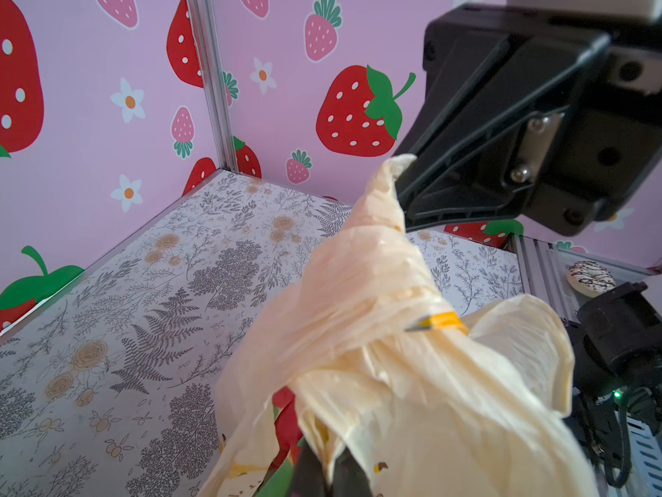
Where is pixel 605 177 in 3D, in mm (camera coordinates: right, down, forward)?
(109, -26, 112)

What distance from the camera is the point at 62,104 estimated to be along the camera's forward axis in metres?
0.407

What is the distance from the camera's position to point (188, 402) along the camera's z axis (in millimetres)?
335

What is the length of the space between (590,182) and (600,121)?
2.3 centimetres

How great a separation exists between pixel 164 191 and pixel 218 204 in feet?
0.384

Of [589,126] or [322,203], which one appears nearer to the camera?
[589,126]

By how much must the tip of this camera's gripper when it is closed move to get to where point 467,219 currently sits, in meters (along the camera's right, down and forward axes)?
(0.063, -0.067, 0.035)

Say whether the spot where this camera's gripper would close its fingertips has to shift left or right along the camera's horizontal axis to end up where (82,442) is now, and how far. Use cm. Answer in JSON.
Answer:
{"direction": "left", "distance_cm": 27.5}

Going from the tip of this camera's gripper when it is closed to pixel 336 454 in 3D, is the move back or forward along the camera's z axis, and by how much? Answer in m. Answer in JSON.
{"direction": "back", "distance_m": 0.024}

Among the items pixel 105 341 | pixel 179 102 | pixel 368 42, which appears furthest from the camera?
pixel 179 102

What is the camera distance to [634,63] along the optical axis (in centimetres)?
9.5

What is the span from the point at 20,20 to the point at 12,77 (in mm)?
65

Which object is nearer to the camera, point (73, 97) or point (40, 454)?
point (40, 454)

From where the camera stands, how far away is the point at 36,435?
298 millimetres

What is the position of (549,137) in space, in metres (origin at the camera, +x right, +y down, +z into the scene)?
(0.083, -0.039, 0.108)

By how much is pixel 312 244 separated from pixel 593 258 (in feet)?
1.962

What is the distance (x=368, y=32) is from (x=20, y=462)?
2.367ft

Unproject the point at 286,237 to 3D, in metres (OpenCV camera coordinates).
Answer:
(-0.091, -0.019, 0.560)

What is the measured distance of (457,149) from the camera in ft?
0.330

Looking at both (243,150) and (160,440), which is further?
(243,150)

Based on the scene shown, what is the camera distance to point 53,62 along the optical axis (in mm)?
388

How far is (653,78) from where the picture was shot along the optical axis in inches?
3.62

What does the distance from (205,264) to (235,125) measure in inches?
15.03

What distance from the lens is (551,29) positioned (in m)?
0.103

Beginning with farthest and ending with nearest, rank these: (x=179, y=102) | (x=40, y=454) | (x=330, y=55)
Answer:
(x=179, y=102)
(x=330, y=55)
(x=40, y=454)

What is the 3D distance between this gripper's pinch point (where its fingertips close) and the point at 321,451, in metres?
0.024

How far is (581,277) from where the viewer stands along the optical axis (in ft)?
1.671
